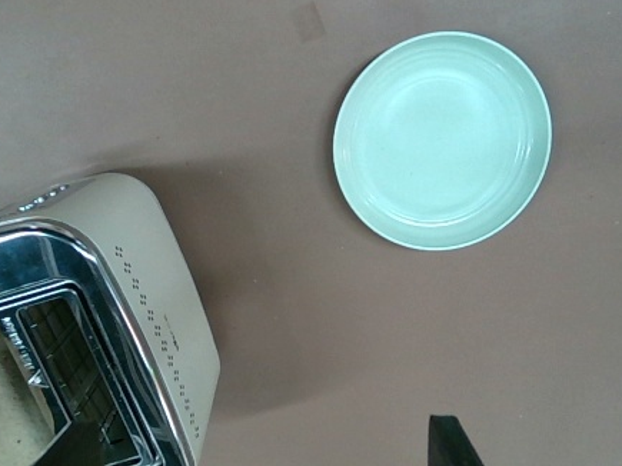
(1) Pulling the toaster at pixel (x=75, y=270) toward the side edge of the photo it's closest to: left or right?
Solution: Left
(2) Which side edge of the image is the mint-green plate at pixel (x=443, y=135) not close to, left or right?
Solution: Left
